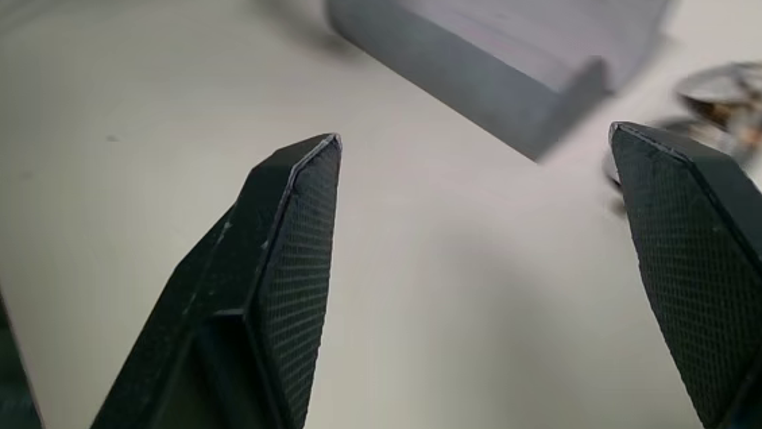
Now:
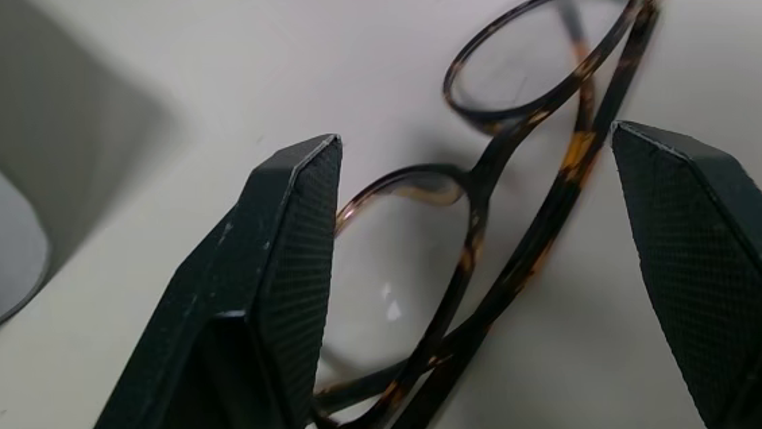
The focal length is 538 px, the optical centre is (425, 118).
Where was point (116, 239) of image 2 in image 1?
[459, 139]
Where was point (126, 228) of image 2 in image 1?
[464, 135]
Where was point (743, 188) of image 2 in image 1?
on the gripper
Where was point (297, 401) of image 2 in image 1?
on the gripper
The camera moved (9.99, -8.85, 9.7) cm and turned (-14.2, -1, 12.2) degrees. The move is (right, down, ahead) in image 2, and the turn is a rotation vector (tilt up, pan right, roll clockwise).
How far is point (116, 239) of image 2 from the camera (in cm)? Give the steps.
Match in image 1: (459, 139)
Lens distortion: small
Without the rotation = (459, 139) rotated by (14.2, 1, -12.2) degrees = (459, -4)
Shift in x = 459 - 116 = 343 px
Pixels from centre = 459 - 425 = 34 px
Depth = (focal length · move right - pixels from centre · move ahead) / shift = (538 · 9.99 - 34 · 9.7) / 343 = (5374.62 - 329.8) / 343 = 5044.82 / 343 = 14.7 cm
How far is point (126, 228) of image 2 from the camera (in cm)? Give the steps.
Match in image 1: (464, 135)
Lens distortion: small
Without the rotation = (464, 135) rotated by (14.2, 1, -12.2) degrees = (463, -9)
Shift in x = 463 - 126 = 337 px
Pixels from centre = 463 - 425 = 38 px
Depth = (focal length · move right - pixels from centre · move ahead) / shift = (538 · 9.99 - 38 · 9.7) / 337 = (5374.62 - 368.6) / 337 = 5006.02 / 337 = 14.9 cm
